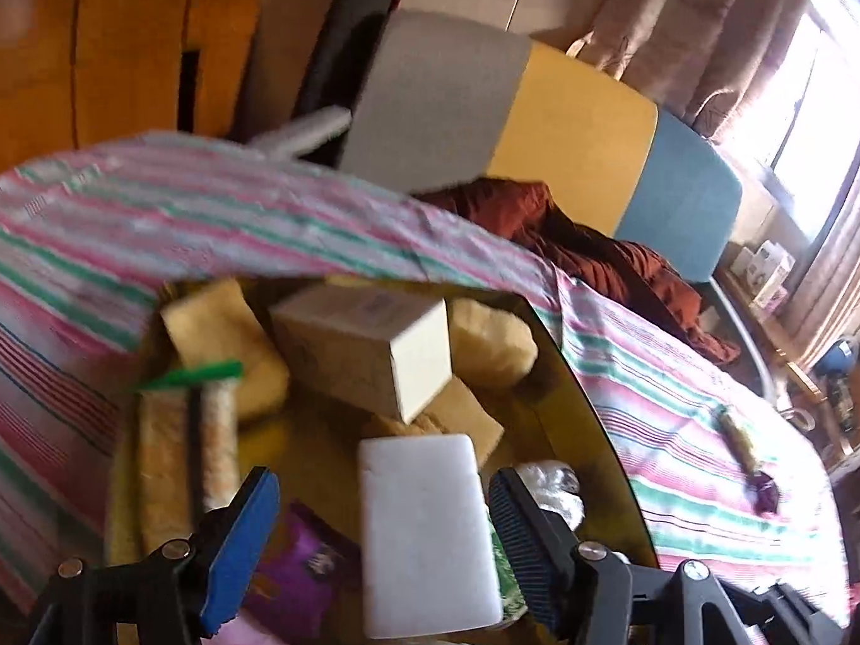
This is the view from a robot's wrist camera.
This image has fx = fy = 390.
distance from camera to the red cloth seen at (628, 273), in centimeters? approx. 54.0 cm
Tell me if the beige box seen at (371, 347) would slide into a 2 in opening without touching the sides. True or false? false
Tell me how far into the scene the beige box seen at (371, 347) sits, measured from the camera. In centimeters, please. approx. 18.6 cm
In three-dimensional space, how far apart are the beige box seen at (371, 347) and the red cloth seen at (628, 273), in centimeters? approx. 56.5 cm
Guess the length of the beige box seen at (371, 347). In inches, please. approx. 4.3 in
